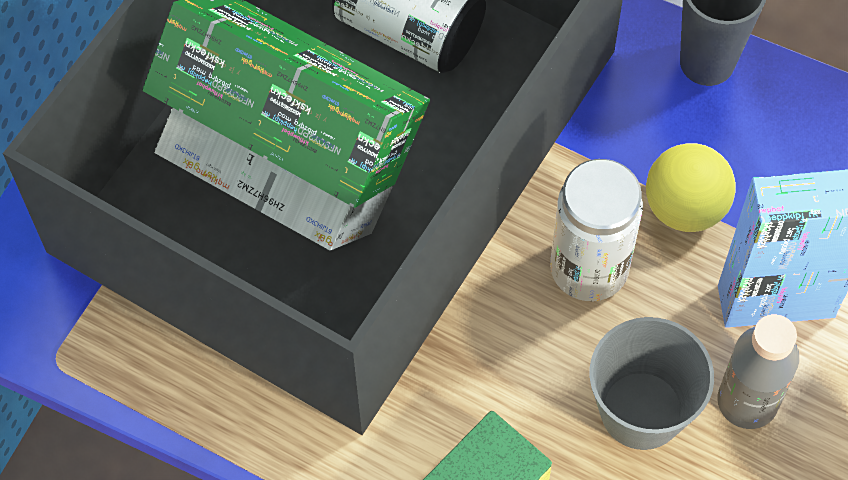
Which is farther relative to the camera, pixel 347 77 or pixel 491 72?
pixel 491 72

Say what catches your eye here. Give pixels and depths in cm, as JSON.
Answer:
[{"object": "cup", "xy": [650, 381], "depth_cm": 147.8}]

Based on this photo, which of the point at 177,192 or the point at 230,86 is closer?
the point at 230,86

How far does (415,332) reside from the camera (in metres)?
1.454

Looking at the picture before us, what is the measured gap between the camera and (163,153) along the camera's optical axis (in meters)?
1.488

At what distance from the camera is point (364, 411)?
1.430 metres

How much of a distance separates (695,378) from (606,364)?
6.7 cm

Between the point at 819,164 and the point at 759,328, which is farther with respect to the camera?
the point at 819,164

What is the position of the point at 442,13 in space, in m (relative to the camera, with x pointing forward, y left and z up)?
(1.538, -0.015, 0.183)

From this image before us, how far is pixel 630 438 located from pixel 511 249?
197 mm

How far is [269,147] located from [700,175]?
33.7cm

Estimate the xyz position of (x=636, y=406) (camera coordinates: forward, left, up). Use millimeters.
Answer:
(1469, -164, -128)

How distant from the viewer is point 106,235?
1.404 meters

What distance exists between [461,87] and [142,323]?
330 mm

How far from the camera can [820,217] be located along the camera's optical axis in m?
1.332

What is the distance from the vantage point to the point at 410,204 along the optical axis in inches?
60.86

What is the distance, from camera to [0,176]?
1816 mm

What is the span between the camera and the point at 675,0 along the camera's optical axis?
81.95 inches
